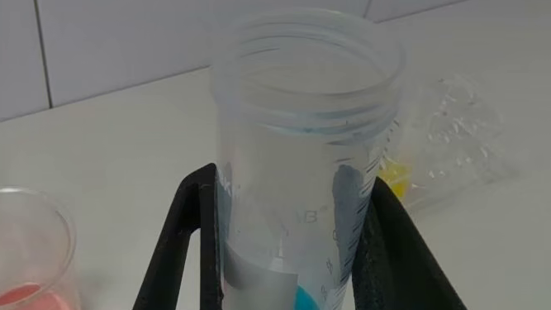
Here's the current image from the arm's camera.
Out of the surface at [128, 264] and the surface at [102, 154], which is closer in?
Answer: the surface at [128, 264]
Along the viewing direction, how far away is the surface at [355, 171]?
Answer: 98 millimetres
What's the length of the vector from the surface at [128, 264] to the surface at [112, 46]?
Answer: 213 millimetres
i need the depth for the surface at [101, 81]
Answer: 510 millimetres
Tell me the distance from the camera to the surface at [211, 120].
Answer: 517 millimetres
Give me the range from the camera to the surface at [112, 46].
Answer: 493 millimetres
